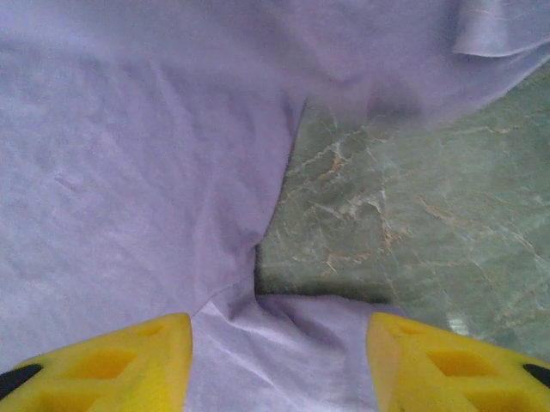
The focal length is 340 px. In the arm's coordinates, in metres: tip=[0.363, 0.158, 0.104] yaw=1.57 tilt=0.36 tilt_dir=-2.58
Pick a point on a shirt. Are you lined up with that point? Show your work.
Shirt: at (146, 189)
Where the gripper would land: (311, 245)
Error right in the image ≈ -0.091 m
Error up in the image ≈ 0.029 m
Image right, in the arm's axes = (cos(yaw), sin(yaw)) = (cos(1.57), sin(1.57)) = (0.001, 1.000)
Image up, in the arm's axes = (-sin(yaw), cos(yaw)) = (-1.000, 0.001)
Move = error right * image right + error up * image up = -0.091 * (0.001, 1.000) + 0.029 * (-1.000, 0.001) = (-0.029, -0.091) m
Target = tip + move = (0.363, 0.158) + (-0.029, -0.091) = (0.334, 0.067) m
Distance to move = sqrt((-0.029)^2 + (-0.091)^2) = 0.096 m
Lined up (within 0.02 m)? 0.096 >= 0.02, so no
